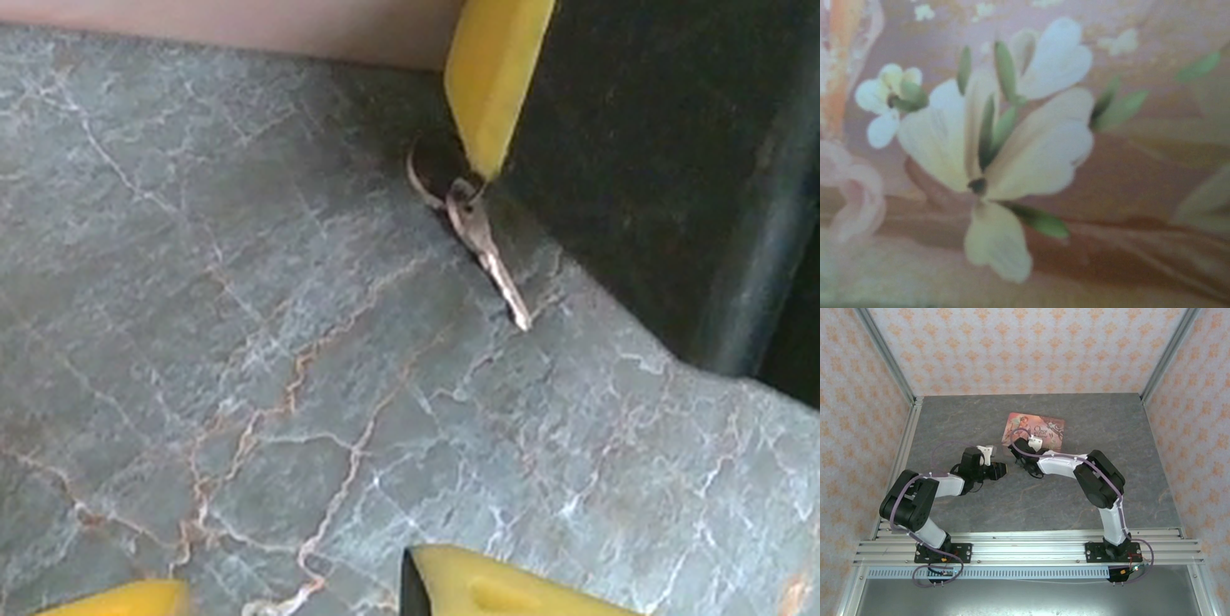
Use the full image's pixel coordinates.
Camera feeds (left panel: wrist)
Query: Suppose you drive the end effector forward by 7 cm. Would you still come up short of the small metal key @ (479, 231)?
Result: Yes.
Query: On which side, left or right, of the fingers is the small metal key @ (479, 231)?
Result: right
